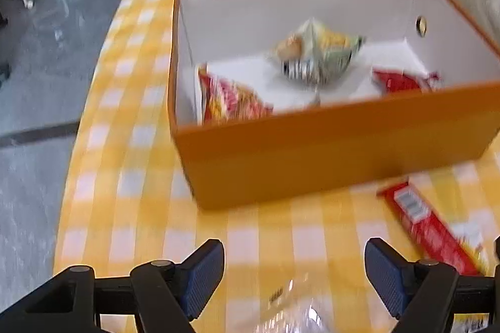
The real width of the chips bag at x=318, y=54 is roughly 0.075 m.
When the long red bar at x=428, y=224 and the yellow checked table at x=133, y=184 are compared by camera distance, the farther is the yellow checked table.
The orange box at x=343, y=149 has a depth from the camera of 0.291 m.
